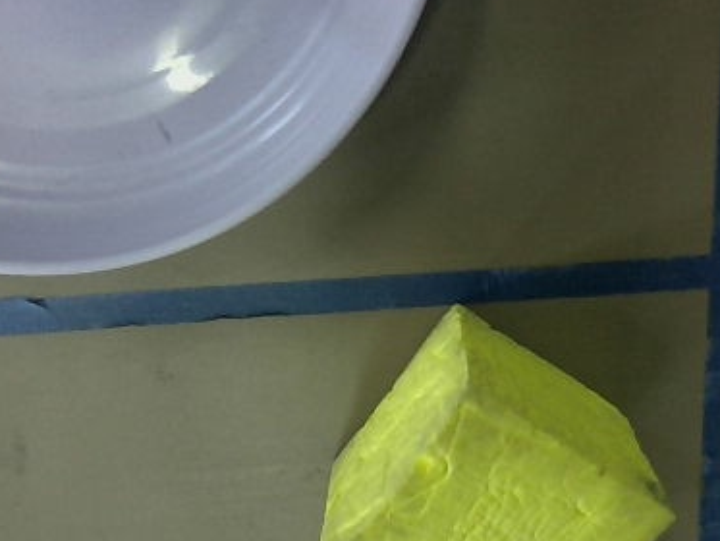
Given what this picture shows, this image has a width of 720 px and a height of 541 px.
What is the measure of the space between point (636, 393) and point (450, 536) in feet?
0.27

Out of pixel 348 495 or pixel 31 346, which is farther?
pixel 31 346

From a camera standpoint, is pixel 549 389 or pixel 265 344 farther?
pixel 265 344

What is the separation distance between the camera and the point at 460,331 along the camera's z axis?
0.727ft

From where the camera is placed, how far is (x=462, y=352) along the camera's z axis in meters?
0.21

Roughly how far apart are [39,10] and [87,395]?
10.4 centimetres

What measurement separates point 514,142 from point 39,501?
0.569ft

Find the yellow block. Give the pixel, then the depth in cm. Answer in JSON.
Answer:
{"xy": [489, 522], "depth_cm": 19.8}

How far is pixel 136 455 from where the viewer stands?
26.3cm

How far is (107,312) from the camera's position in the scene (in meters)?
0.25

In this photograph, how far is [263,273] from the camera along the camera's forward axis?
24.5 centimetres

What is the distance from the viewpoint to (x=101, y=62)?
0.23 m

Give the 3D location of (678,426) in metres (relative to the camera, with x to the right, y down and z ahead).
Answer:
(0.092, 0.045, 0.251)

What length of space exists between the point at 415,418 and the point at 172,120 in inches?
3.79

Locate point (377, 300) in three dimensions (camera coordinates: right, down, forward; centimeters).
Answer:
(0.5, 0.8, 24.5)

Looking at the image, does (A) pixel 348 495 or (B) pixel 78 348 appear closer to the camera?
(A) pixel 348 495

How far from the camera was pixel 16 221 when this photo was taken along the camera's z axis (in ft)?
0.75

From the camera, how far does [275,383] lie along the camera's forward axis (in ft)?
0.83
